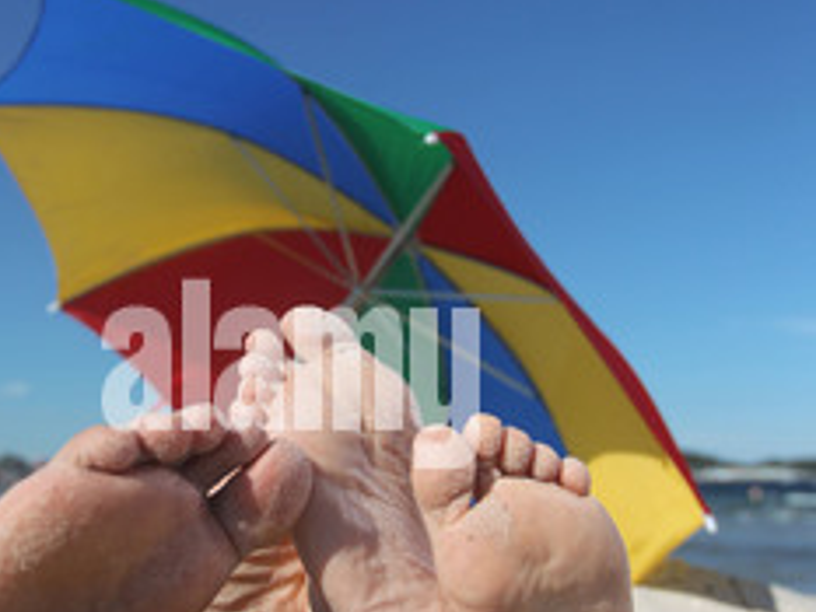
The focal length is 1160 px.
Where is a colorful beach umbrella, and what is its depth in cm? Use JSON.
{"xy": [306, 229], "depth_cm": 219.2}
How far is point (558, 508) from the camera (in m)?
0.885
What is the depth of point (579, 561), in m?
0.882
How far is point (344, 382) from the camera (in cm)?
98.5
